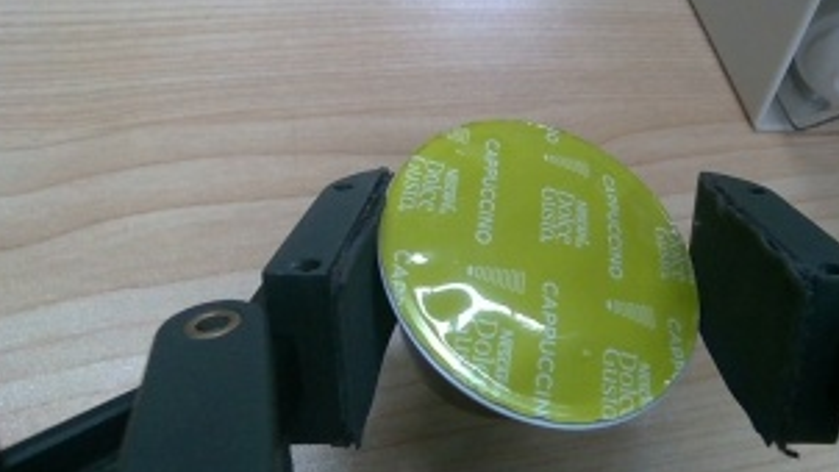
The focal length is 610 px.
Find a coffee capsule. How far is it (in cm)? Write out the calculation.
Pixel: (543, 242)
Edge pixels: (388, 186), (684, 363)
Span in the image = √((684 - 388)² + (363 - 186)²) = 345 px
Actual span ≈ 4.7 cm
Depth = focal length · actual span / span in the image = 610 · 4.7 / 345 = 8.3 cm
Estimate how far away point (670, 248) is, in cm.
9.0
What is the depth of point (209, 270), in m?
0.13
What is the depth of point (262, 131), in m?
0.15
